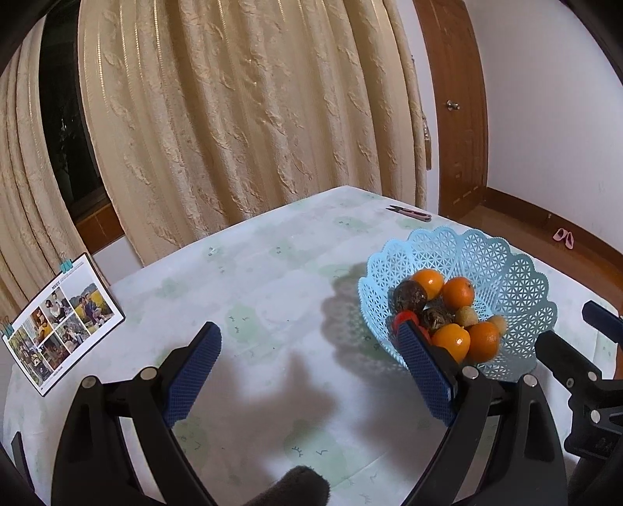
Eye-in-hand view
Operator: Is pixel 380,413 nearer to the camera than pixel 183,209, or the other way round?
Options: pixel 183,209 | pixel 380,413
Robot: pixel 380,413
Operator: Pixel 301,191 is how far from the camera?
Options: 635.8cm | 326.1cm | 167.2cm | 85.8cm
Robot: 85.8cm
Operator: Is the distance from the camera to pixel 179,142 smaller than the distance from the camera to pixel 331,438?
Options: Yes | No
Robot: No
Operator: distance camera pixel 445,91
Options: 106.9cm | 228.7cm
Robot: 106.9cm
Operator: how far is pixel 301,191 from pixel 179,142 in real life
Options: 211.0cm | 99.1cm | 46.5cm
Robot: 46.5cm
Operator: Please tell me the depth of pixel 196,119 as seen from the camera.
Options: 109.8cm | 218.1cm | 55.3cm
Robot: 55.3cm
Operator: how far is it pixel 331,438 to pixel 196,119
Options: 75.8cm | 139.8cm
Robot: 75.8cm
